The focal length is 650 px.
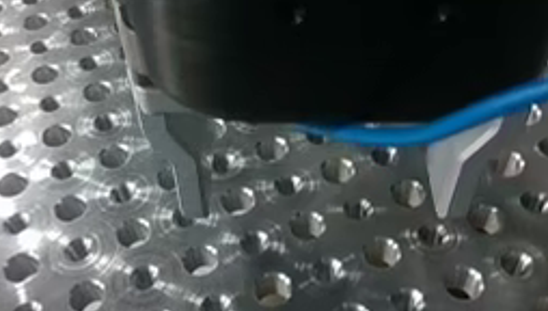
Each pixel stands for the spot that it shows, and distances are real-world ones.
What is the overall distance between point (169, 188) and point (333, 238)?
4.7 cm

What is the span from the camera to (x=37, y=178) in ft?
0.603

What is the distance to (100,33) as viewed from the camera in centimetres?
22.3

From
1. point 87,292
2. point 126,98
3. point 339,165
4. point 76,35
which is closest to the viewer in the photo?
point 87,292

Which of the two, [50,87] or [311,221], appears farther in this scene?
[50,87]

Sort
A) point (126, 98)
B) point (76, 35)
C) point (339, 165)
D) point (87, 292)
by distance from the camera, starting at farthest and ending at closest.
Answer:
point (76, 35), point (126, 98), point (339, 165), point (87, 292)

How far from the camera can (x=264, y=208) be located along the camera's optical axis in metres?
0.172

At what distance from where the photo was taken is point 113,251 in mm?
166

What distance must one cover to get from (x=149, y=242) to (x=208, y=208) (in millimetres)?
17

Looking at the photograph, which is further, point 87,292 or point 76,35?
point 76,35

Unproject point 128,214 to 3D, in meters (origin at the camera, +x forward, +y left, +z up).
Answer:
(0.174, 0.039, -0.016)

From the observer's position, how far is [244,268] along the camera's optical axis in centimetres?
16.0

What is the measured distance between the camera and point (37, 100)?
0.670ft

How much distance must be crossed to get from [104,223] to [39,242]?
0.017 m

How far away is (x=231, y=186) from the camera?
0.177m

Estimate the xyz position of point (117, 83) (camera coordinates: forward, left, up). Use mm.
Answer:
(207, 49, 23)

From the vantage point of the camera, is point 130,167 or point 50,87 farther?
point 50,87

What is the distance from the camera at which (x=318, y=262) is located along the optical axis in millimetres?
160

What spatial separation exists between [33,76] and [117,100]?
3.2 centimetres

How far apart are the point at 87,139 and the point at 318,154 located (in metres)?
0.068

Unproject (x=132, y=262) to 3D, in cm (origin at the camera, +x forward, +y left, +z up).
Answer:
(16.4, 3.5, -2.7)

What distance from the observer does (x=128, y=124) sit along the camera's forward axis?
19.5 cm

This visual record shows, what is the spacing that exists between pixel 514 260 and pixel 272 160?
0.222 ft
